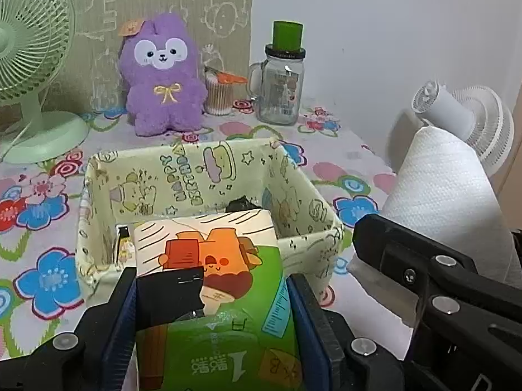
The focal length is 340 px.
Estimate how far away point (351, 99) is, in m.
0.77
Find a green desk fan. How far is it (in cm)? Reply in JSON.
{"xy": [1, 24], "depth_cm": 33.2}
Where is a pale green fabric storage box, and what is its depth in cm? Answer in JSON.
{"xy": [181, 180], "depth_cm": 35.1}
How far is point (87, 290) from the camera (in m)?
0.21
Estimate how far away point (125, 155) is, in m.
0.32
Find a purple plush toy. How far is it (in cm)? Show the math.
Location: (159, 59)
Edge pixels: (126, 81), (196, 68)
Apparent size = √((196 - 126)² + (81 - 68)²) = 71 px
Real size ≈ 12.1 cm
Depth = focal length · real size / apparent size = 340 · 12.1 / 71 = 57.9 cm
